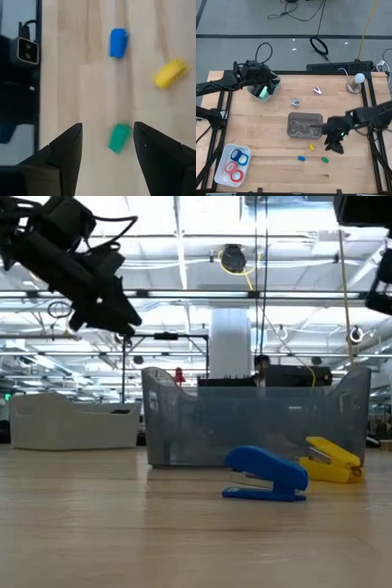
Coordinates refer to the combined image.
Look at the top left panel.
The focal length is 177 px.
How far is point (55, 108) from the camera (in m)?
0.314
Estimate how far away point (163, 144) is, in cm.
7.4
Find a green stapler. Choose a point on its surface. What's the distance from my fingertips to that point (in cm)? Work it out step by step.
Where the fingertips would meet: at (107, 129), depth ≈ 10.9 cm
Green stapler: at (119, 135), depth ≈ 22.3 cm
Forward = object depth − fingertip depth = 22.3 − 10.9 = 11.4 cm
Right of the fingertips ≈ 2.7 cm
Down from the fingertips ≈ 2.8 cm
Straight-line distance = √(forward² + right² + down²) = √(11.4² + 2.7² + 2.8²) = 12.0 cm
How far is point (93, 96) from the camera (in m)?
0.272
